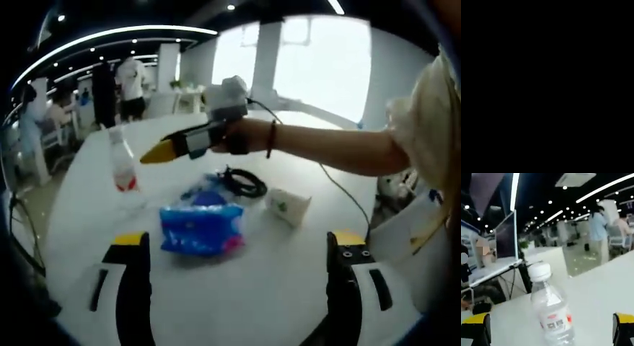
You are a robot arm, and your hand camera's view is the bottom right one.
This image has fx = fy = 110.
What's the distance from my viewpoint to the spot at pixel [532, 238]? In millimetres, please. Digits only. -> 4646
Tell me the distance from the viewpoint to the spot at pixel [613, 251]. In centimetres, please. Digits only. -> 250.5
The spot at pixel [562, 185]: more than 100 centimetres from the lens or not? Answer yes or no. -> yes
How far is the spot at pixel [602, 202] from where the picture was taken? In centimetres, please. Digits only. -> 319.2
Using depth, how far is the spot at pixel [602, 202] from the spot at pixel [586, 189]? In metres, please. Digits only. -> 0.789
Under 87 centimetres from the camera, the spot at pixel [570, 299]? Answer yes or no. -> yes
